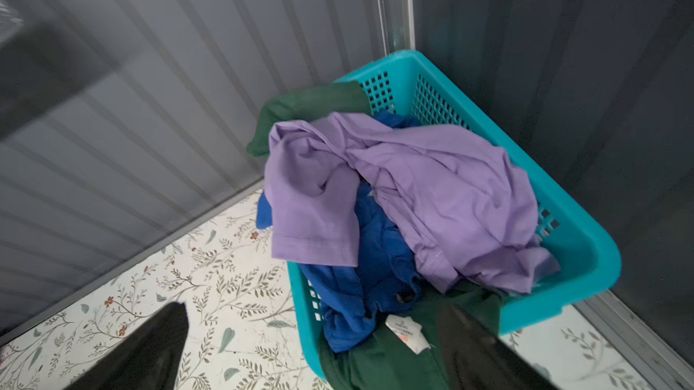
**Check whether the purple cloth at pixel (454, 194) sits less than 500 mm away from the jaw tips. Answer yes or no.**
yes

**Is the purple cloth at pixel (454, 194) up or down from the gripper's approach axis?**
down

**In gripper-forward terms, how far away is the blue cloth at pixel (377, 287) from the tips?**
122 mm

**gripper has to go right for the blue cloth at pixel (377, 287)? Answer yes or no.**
yes

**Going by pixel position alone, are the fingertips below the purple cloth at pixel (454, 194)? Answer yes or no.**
yes

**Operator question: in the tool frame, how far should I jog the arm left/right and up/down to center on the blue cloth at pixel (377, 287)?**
66 mm right and 132 mm down

